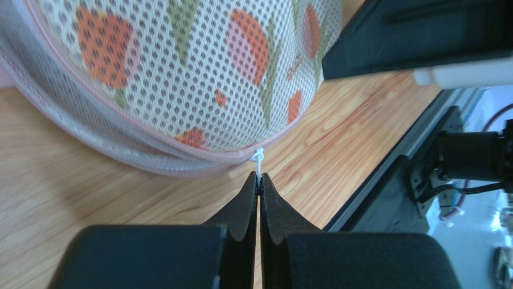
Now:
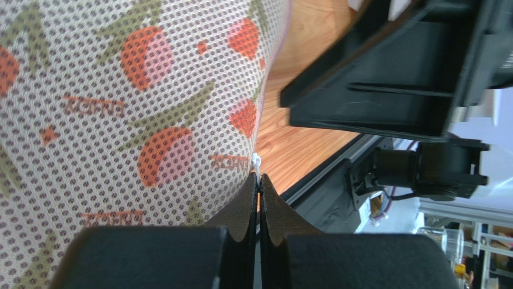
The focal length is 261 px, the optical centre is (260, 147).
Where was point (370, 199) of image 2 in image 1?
[438, 197]
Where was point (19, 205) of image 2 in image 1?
out of view
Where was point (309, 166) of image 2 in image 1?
[355, 182]
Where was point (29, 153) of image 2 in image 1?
out of view
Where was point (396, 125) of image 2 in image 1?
moved
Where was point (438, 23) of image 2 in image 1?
out of view
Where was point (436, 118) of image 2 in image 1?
moved
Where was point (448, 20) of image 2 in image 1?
out of view
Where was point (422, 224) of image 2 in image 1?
[506, 203]
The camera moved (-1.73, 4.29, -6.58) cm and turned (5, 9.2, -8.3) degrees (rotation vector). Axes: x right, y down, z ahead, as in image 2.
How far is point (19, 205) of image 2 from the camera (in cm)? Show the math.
Same point in image 1: out of view, so can't triangulate
Estimated depth ≈ 10.1 cm
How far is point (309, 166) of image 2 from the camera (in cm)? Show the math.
Same point in image 1: (355, 182)
Lens distortion: small
Without the rotation = (355, 182) rotated by (-5, -9.2, 8.3) degrees = (304, 214)
Parallax in y = 214 − 166 = 48 px
Pixels from centre = 214 − 147 = 67 px
Depth = (focal length × move down − pixels from centre × move ahead) ÷ parallax = (261 × 4.29 − 67 × (-6.58)) ÷ 48 = (1119.69 − (-440.86)) ÷ 48 = 1560.55 ÷ 48 = 32.5 cm
